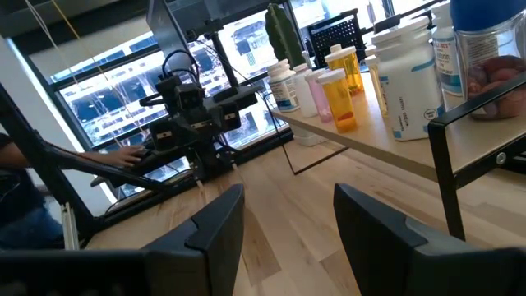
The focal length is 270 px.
Figure out whether the white bottle at (409, 82) or the white cap at (334, 75) is nearer the camera.

white bottle

How far does the white bottle at (409, 82) extend at its longest? [inches] Just the number.

3.2

